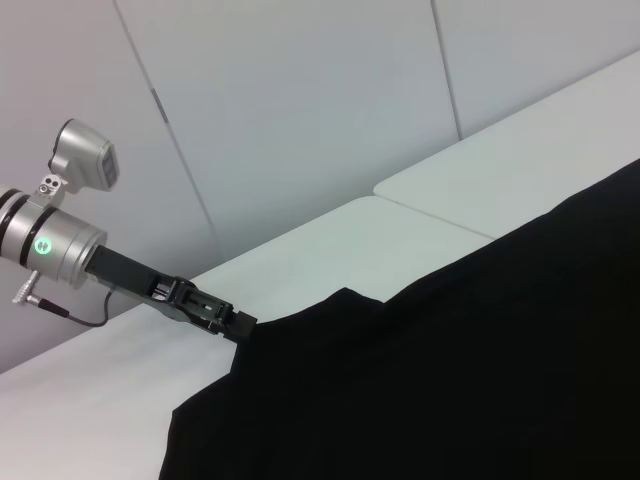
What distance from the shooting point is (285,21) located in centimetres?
76.3

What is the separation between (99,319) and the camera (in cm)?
79.7

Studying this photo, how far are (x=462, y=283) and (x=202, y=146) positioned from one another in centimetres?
40.1

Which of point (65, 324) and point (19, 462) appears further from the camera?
point (65, 324)

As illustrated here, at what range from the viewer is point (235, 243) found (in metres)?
0.85

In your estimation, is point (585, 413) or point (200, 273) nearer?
point (585, 413)

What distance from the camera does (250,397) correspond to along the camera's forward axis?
0.50m

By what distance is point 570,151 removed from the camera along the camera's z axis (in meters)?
0.75

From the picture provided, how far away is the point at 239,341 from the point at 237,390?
0.234ft

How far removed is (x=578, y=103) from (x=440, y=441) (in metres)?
0.65

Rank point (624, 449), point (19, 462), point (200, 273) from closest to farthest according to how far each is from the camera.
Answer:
point (624, 449), point (19, 462), point (200, 273)

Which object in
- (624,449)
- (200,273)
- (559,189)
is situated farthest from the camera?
(200,273)

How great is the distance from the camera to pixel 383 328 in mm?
534

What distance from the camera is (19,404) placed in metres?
0.63

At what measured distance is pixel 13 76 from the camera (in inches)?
27.07

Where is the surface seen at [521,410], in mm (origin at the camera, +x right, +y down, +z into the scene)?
(129, 112, 404)

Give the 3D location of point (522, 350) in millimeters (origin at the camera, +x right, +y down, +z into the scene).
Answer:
(146, 81, 453)

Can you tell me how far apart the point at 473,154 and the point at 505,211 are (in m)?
0.20

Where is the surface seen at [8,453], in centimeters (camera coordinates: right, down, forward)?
(-28.7, 19.2, 55.2)

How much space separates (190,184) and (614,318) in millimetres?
538

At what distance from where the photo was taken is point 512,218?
0.65 meters

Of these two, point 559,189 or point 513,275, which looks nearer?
point 513,275

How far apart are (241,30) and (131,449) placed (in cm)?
50.0
